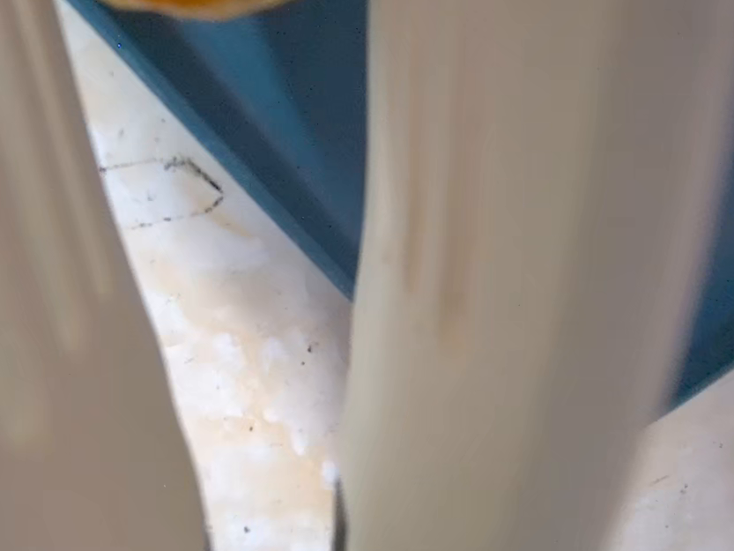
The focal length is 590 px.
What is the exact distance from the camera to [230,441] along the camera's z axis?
148 millimetres

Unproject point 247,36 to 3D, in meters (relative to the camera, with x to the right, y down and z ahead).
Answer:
(-0.020, -0.037, 0.097)

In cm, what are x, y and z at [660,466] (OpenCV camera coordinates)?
(10.3, 6.5, 22.7)

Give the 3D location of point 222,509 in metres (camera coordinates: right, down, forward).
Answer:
(-0.041, 0.062, 0.160)

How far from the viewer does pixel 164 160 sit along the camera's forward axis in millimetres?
106

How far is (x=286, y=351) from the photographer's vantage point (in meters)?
0.139

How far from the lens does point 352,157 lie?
0.378 feet

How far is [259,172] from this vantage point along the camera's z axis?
4.15 inches

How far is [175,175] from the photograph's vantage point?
0.353 feet

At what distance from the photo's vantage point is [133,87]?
0.097 m

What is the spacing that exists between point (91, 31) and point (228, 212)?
39mm

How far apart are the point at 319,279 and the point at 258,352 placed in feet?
0.072

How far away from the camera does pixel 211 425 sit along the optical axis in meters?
0.142

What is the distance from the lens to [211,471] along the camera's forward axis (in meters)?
0.150

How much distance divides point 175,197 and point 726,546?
28.7 centimetres
